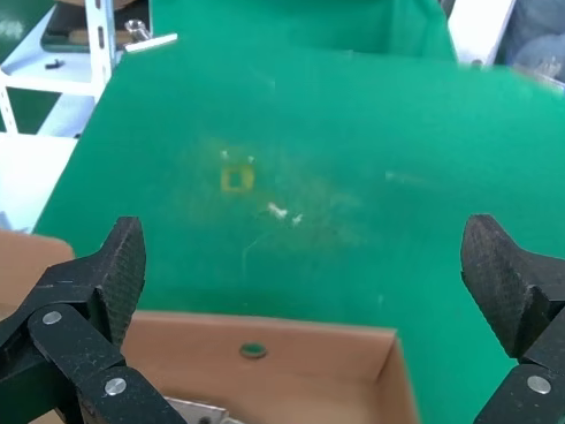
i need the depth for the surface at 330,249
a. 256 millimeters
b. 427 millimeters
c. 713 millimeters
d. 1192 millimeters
b
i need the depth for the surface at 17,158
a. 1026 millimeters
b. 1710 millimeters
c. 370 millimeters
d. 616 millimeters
d
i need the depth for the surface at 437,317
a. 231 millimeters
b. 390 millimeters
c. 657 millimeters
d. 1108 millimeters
b
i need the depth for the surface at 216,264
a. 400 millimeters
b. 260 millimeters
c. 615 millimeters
a
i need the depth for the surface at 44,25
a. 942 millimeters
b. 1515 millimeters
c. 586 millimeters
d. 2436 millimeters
b
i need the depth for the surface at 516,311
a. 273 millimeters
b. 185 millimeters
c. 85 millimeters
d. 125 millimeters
d
